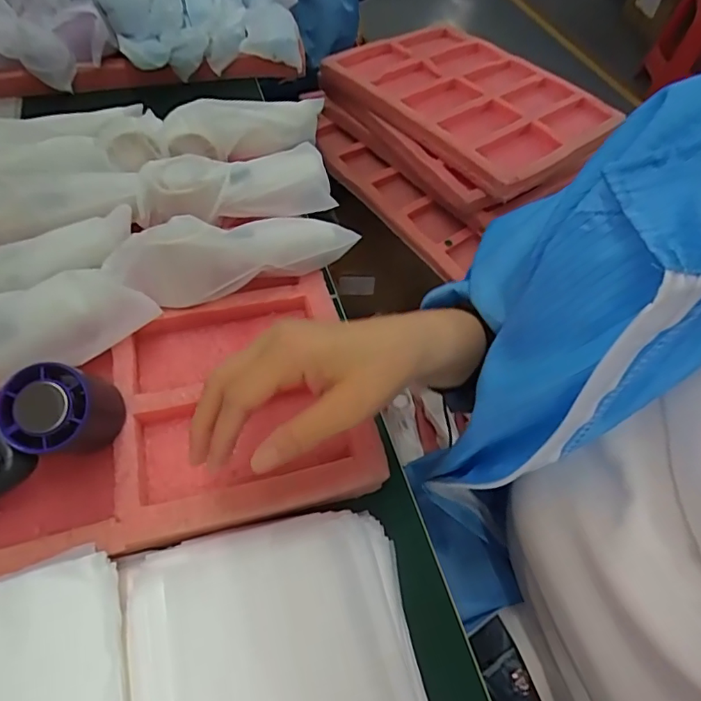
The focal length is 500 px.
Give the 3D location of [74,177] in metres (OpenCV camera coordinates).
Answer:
(-0.242, -0.152, 0.440)

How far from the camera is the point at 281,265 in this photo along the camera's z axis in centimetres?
40.8

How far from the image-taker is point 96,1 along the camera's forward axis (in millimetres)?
595

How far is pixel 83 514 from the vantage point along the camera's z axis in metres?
0.33

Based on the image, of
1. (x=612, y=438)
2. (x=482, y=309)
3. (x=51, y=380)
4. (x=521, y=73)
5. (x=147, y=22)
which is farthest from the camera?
(x=521, y=73)

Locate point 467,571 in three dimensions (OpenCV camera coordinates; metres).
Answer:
(0.091, 0.172, 0.390)

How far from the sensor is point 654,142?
0.730ft

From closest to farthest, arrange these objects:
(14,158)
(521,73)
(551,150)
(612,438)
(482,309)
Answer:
(612,438) → (482,309) → (14,158) → (551,150) → (521,73)

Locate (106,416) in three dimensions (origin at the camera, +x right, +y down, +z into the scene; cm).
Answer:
(-16.0, 4.4, 32.9)

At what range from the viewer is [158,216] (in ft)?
1.46

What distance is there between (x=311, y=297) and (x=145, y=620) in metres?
0.26

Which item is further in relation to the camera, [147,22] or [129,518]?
[147,22]

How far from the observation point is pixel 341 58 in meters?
0.90

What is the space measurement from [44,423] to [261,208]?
268 millimetres

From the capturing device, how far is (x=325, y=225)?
428 mm

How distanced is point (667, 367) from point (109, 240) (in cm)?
38.6

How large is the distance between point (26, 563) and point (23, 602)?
0.92 inches

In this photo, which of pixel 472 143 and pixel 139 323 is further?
pixel 472 143

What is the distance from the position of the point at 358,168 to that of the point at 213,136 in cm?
42.9

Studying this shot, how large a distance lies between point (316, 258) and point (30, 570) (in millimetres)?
284

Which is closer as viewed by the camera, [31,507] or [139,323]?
[31,507]

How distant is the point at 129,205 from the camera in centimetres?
43.0

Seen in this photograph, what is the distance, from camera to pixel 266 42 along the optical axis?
2.146 ft
